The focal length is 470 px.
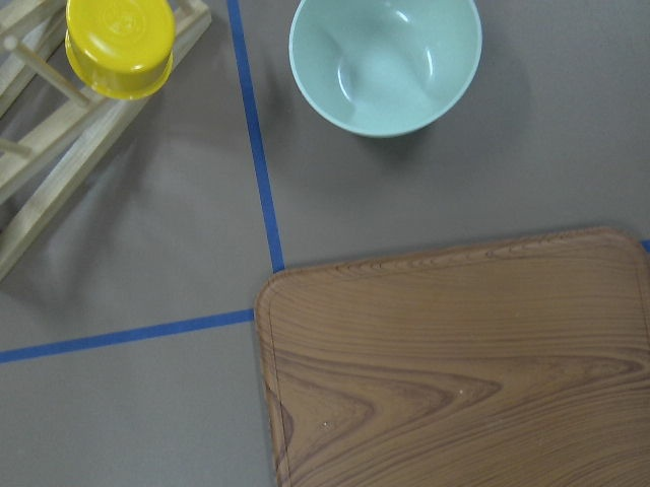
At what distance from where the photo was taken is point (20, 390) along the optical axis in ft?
1.347

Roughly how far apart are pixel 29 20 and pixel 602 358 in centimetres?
52.3

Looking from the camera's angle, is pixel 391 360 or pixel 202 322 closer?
pixel 391 360

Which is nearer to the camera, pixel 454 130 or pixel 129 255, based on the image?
pixel 454 130

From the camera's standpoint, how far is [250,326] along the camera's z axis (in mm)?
391

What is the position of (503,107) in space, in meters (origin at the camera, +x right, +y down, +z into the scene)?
(0.142, -0.111, 0.377)

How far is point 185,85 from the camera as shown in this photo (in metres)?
0.411

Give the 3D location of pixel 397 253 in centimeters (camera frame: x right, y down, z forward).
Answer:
(5.8, 0.6, 37.9)

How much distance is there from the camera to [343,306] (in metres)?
0.371

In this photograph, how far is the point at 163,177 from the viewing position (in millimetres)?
408

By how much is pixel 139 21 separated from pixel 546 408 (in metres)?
0.394

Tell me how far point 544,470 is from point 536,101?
0.921 ft

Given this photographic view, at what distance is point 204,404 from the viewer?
0.390 metres

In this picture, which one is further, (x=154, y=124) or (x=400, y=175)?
(x=154, y=124)

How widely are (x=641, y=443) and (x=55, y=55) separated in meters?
0.574

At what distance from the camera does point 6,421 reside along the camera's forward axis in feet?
1.346

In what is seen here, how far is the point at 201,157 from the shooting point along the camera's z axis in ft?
1.328

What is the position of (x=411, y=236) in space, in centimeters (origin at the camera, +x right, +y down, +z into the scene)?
(6.9, -0.8, 37.8)

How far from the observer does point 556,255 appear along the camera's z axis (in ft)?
1.163

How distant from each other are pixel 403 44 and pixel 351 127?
10.3cm

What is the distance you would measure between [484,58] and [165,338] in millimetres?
350
